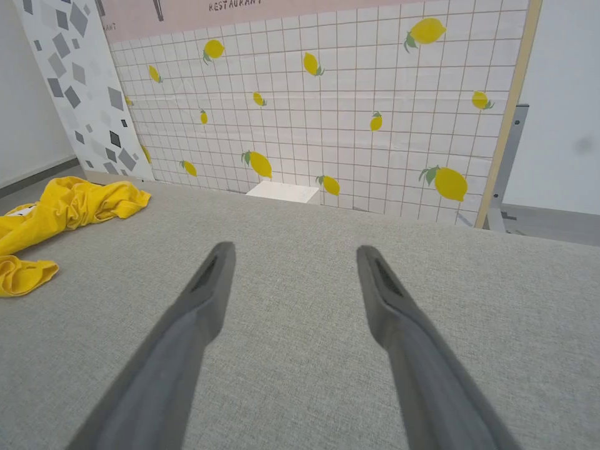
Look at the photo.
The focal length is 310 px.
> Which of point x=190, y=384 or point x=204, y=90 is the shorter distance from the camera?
Comparing how far point x=190, y=384 and point x=204, y=90 are from the camera, the nearer is point x=190, y=384.
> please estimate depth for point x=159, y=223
The photo places point x=159, y=223 at a depth of 42.2 centimetres.
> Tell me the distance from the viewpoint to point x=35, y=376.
The distance from the camera to point x=35, y=376 is 23.2 centimetres.
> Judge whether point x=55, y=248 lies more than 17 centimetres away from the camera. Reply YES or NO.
YES
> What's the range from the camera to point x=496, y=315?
The range from the camera to point x=496, y=315 is 25.7 centimetres.
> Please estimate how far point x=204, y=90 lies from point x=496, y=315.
The actual distance between point x=204, y=90 and point x=496, y=315 is close to 101.0 centimetres.
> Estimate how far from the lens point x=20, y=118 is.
Measured from the camera, point x=20, y=118 is 156.4 centimetres away.
